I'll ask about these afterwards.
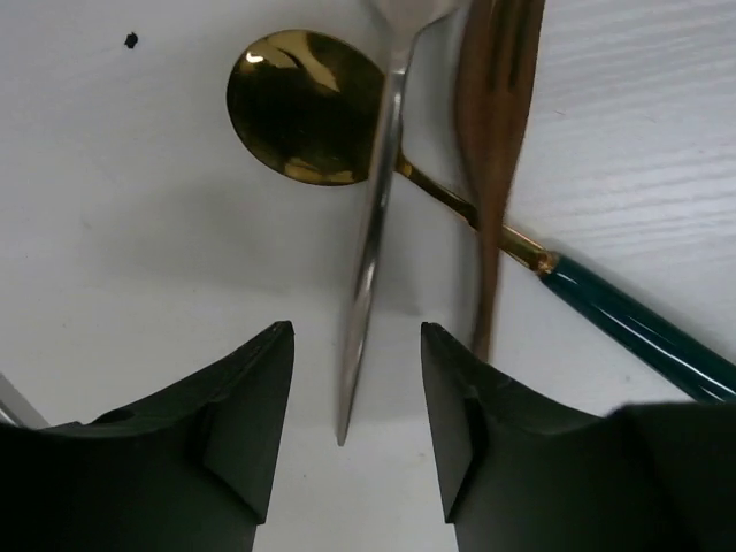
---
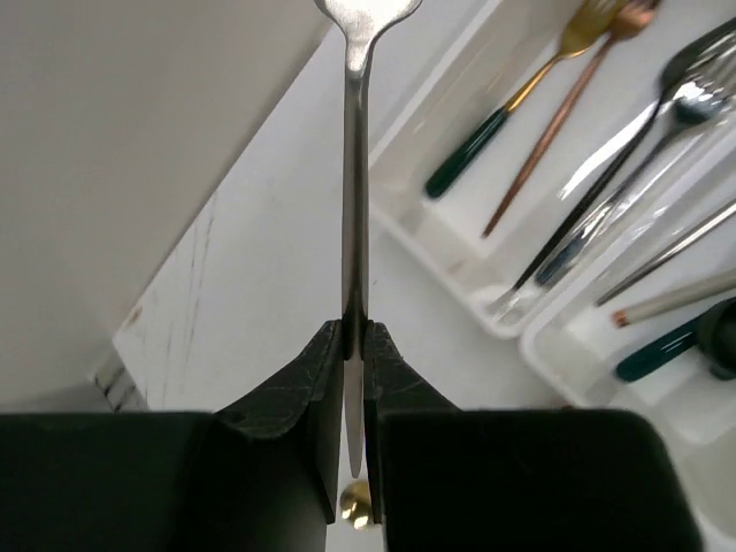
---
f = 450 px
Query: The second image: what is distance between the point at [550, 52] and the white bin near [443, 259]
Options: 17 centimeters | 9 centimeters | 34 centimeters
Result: 17 centimeters
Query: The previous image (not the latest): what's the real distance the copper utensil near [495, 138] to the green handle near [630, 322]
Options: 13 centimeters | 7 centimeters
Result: 7 centimeters
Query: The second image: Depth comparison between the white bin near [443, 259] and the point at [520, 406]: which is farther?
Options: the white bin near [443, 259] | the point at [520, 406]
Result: the point at [520, 406]
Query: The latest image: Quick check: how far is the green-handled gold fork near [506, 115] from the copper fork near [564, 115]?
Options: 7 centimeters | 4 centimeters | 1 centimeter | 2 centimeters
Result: 4 centimeters
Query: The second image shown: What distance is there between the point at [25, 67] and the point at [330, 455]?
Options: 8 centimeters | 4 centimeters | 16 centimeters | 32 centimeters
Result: 32 centimeters
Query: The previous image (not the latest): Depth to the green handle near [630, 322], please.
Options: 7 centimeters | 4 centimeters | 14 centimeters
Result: 14 centimeters
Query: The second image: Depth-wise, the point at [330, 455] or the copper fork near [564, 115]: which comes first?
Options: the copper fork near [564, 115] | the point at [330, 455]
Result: the point at [330, 455]
